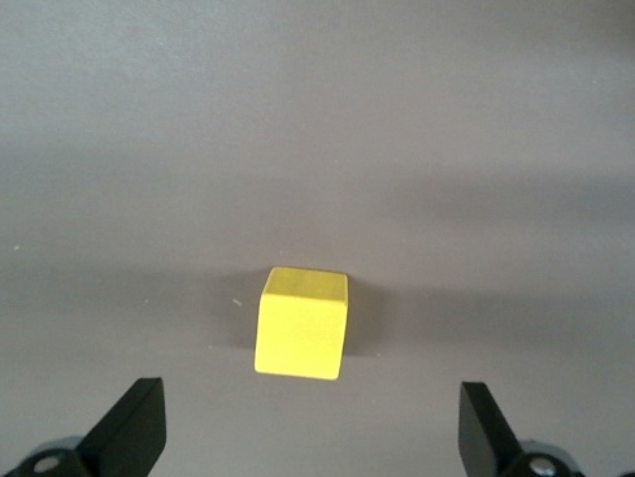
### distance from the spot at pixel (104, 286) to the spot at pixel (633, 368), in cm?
36.3 cm

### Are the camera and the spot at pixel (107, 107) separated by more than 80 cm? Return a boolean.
false

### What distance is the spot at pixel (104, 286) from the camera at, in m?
0.346 m

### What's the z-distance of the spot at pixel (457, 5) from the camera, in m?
0.281 m

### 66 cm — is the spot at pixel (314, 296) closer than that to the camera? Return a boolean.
true

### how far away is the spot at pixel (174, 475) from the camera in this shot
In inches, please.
15.1 in

